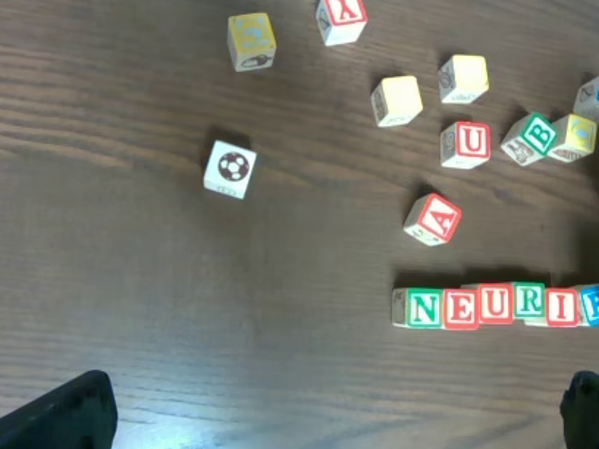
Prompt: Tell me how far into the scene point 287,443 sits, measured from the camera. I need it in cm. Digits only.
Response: 35

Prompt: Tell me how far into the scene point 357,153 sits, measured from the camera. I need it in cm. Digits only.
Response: 39

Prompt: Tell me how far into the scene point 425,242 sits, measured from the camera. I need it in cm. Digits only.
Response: 38

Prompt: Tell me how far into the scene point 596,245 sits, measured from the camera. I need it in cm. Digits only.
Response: 42

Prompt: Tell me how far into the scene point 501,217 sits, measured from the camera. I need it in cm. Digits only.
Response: 41

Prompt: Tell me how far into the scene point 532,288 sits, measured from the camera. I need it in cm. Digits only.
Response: 37

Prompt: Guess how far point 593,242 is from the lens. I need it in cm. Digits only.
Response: 42

